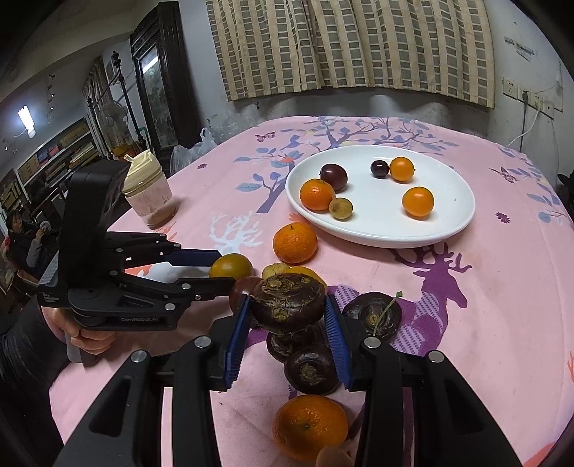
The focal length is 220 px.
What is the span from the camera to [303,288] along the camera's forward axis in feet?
0.375

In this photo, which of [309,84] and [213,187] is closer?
[213,187]

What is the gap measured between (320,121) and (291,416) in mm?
690

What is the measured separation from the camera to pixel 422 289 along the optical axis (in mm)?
170

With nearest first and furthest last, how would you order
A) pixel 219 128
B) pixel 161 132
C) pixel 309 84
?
1. pixel 309 84
2. pixel 219 128
3. pixel 161 132

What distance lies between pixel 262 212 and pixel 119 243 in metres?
0.189

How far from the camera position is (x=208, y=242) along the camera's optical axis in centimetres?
27.8

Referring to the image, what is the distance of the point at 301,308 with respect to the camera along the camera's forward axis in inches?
4.14

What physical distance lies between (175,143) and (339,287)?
68.22 inches

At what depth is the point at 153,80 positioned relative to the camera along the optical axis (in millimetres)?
1092

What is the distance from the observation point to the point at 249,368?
153 millimetres

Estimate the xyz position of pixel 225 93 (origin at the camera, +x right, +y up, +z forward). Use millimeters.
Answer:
(-422, 1016, 1193)

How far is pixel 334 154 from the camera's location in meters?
0.351

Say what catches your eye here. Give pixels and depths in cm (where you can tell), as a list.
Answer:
- white oval plate (456, 219)
- lidded jar (149, 190): 29.4 cm
- dark brown water chestnut (288, 301)
- large orange (294, 243): 20.9 cm

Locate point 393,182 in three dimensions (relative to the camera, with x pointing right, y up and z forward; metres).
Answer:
(0.159, 0.094, 0.298)

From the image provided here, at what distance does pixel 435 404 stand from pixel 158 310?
149mm

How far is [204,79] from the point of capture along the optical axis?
3.811 feet

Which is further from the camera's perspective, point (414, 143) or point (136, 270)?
point (414, 143)
